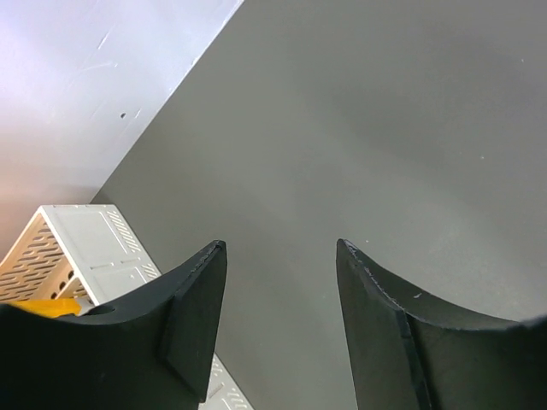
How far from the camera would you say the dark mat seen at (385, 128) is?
28.3 cm

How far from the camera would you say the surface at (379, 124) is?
28.5 cm

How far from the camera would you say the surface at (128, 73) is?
31.7 cm

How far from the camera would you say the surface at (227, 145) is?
34.3 cm

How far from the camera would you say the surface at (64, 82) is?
28.2 cm

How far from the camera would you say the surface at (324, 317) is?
30.5 cm

